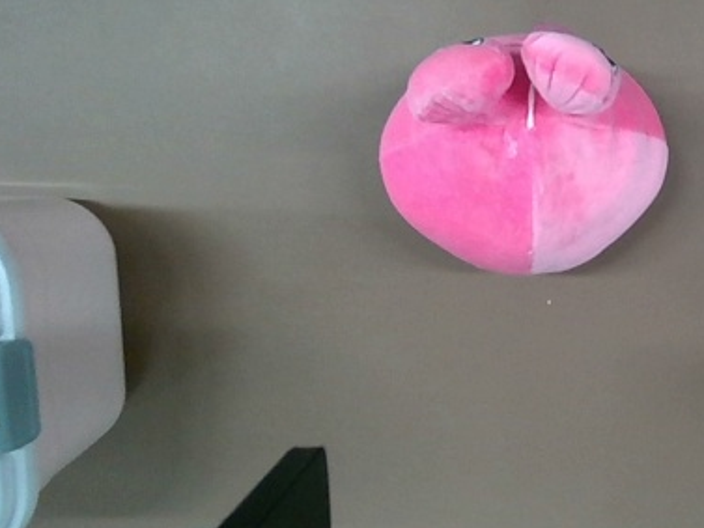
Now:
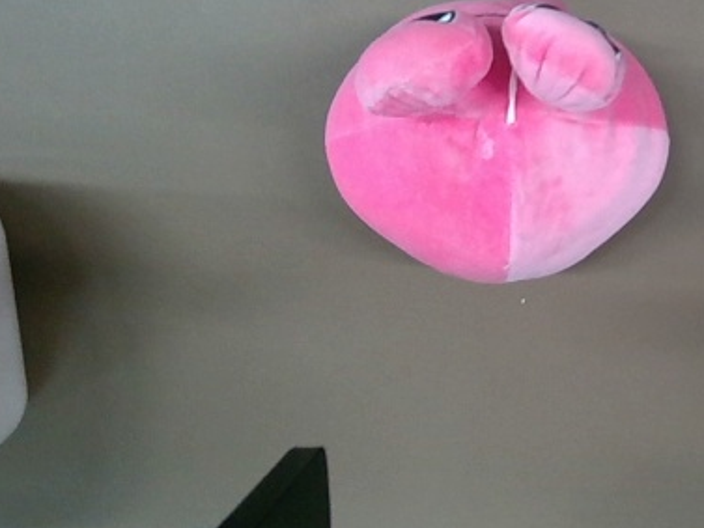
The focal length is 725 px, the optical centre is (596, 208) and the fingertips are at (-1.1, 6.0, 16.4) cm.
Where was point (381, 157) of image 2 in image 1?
[427, 163]
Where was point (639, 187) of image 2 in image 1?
[642, 187]
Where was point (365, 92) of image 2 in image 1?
[414, 101]
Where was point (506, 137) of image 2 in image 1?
[527, 138]
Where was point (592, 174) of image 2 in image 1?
[600, 171]
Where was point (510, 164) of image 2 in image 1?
[531, 161]
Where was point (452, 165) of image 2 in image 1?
[484, 165]
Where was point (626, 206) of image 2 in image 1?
[632, 203]
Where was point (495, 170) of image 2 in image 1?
[519, 167]
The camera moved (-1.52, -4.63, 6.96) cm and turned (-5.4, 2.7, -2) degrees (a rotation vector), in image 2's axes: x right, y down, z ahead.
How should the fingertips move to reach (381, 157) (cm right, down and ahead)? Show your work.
In image 1: (427, 163)
Lens distortion: small
Without the rotation = (427, 163) rotated by (5.4, -2.7, 2) degrees = (391, 86)
Disparity in y = 86 - 157 = -71 px
Pixels from centre = 86 - 208 = -122 px
Depth = (focal length * move down - pixels from centre * move ahead) / disparity = (725 * (-4.63) - (-122) * 6.96) / (-71) = (-3356.75 - (-849.12)) / (-71) = -2507.63 / (-71) = 35.3 cm
Right of the camera = (x - centre x) * depth / focal length = (381 - 596) * 35.3 / 725 = -10.5 cm
Down from the camera = (y - centre y) * depth / focal length = (157 - 208) * 35.3 / 725 = -2.5 cm
From the fingertips = (right, down, depth) - fingertips = (-10.5, -2.5, 35.3) - (-1.1, 6.0, 16.4) = (-9.4, -8.5, 18.9) cm
Would closing now pinch that exact spot? no
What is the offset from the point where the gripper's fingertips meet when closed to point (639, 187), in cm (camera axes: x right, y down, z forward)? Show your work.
In image 1: (642, 187)
Lens distortion: small
Without the rotation = (642, 187) rotated by (5.4, -2.7, 2) degrees = (610, 119)
Disparity in y = 119 - 187 = -68 px
Pixels from centre = 119 - 208 = -89 px
Depth = (focal length * move down - pixels from centre * move ahead) / disparity = (725 * (-4.63) - (-89) * 6.96) / (-68) = (-3356.75 - (-619.44)) / (-68) = -2737.31 / (-68) = 40.3 cm
Right of the camera = (x - centre x) * depth / focal length = (639 - 596) * 40.3 / 725 = 2.4 cm
Down from the camera = (y - centre y) * depth / focal length = (187 - 208) * 40.3 / 725 = -1.2 cm
From the fingertips = (right, down, depth) - fingertips = (2.4, -1.2, 40.3) - (-1.1, 6.0, 16.4) = (3.5, -7.2, 23.9) cm
Would closing now pinch that exact spot? no
